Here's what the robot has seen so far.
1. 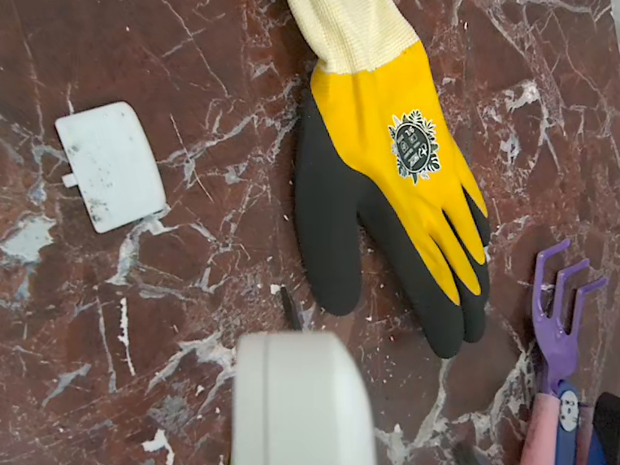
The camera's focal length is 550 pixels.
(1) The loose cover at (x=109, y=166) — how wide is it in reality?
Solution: around 1.5 inches
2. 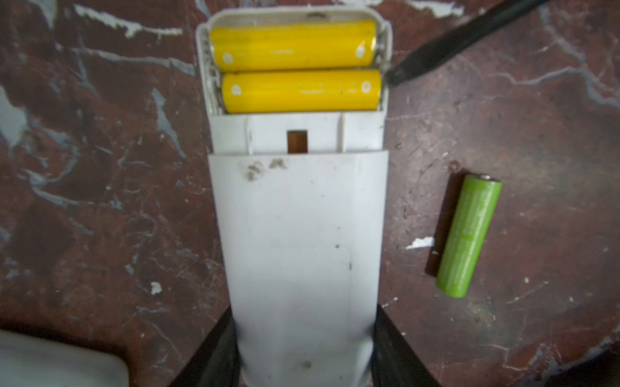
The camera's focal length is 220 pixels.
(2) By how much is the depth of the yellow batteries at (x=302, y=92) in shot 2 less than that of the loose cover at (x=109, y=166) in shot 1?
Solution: 7.0 inches
